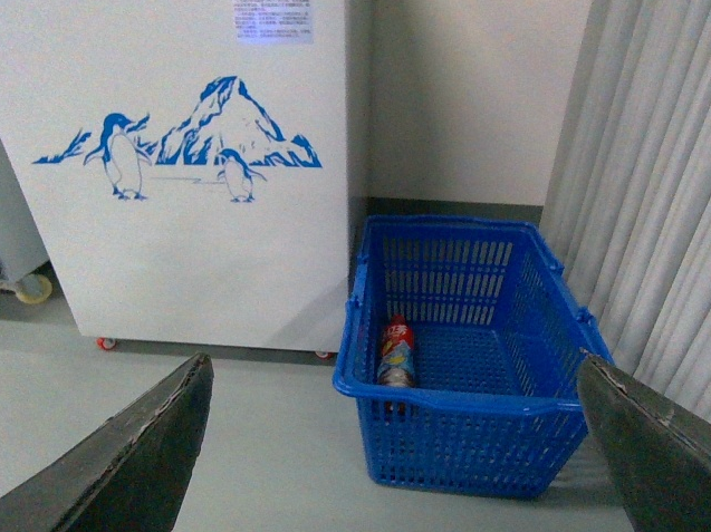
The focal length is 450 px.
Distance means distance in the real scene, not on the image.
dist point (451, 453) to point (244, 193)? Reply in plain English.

roughly 471 mm

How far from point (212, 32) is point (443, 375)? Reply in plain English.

About 671 mm, straight-line.

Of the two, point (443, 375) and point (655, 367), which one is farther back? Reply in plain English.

Point (443, 375), I'd say.

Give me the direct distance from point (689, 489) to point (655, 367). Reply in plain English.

About 693 mm.

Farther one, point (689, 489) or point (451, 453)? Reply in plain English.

My answer is point (451, 453).

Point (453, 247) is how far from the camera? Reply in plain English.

It's 874 mm away.

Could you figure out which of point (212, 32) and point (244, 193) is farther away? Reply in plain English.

That's point (244, 193).

